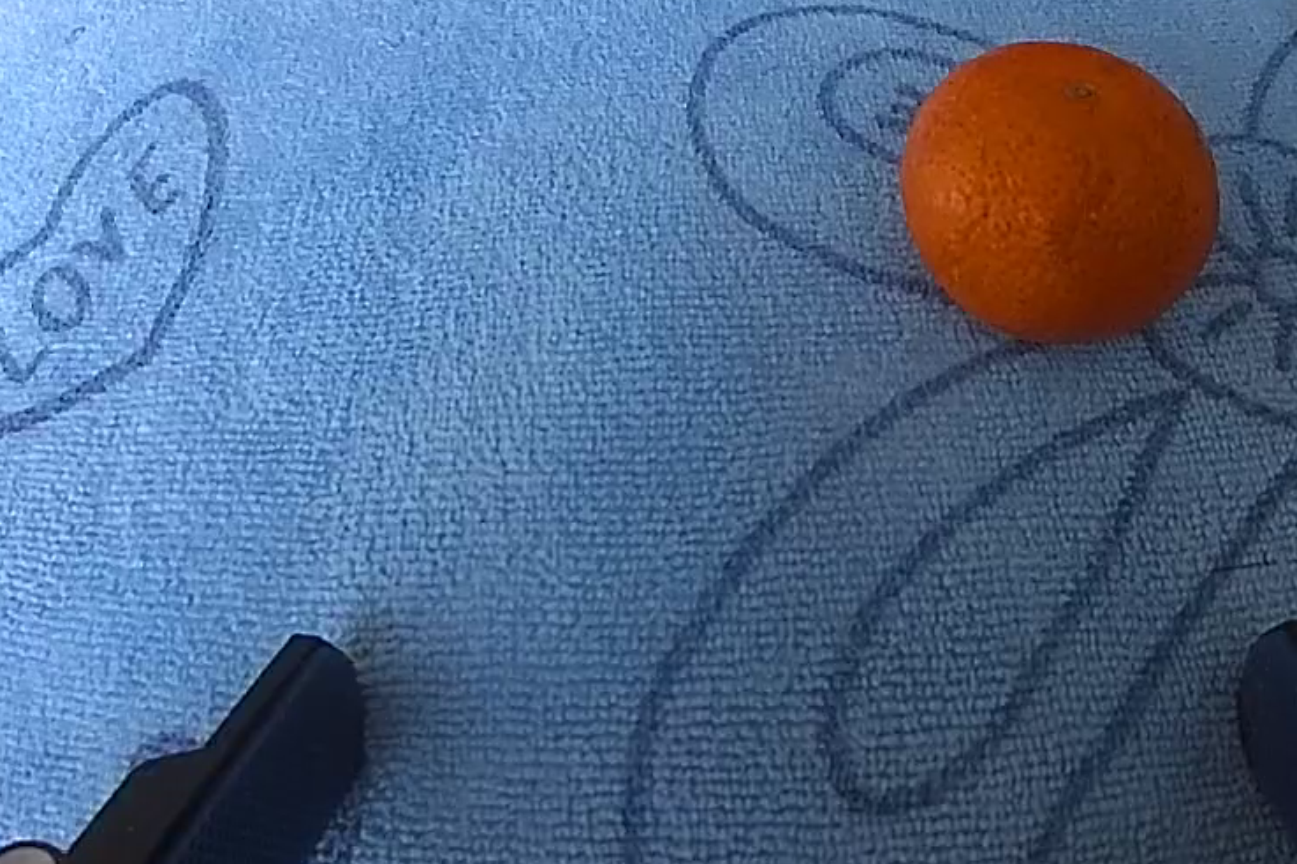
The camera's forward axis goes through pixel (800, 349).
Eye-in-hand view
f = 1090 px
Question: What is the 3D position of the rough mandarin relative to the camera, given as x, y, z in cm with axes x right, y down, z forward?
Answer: (3.0, -1.6, 11.9)

